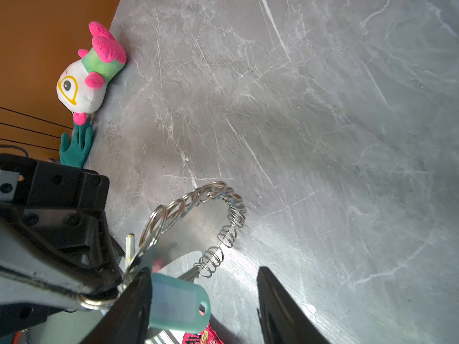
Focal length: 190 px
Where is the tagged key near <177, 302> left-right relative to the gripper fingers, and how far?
Left by 1.5 centimetres.
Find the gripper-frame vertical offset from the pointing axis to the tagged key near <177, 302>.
Down by 1.6 centimetres.
